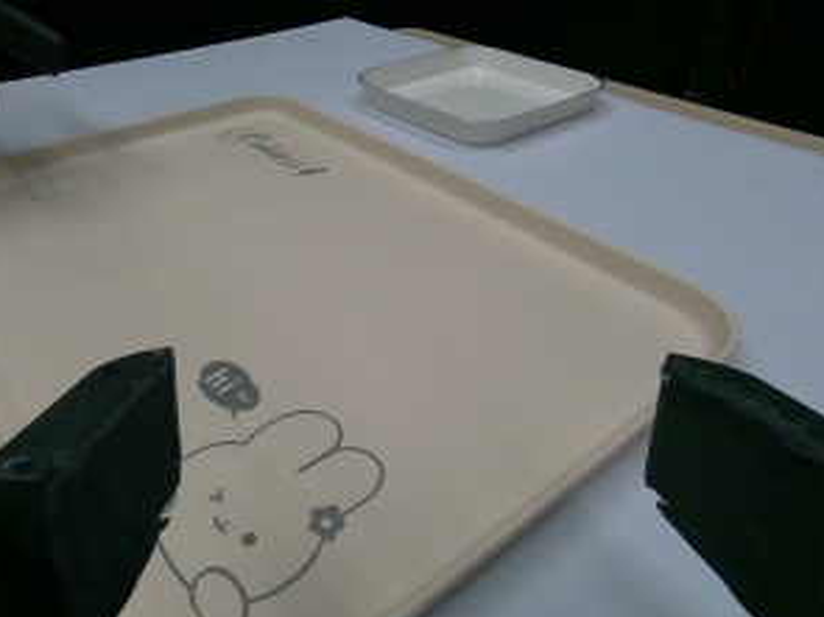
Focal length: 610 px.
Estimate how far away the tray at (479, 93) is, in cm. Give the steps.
Real span ≈ 16.8 cm
Edges: (362, 73), (573, 115)
Span in the image = √((573 − 362)² + (115 − 73)²) = 215 px
Distance = focal length × real span ÷ span in the image = 610 × 16.8 ÷ 215 = 47.7 cm
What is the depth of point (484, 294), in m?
0.273
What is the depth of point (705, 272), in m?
0.290
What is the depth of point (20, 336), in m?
0.261
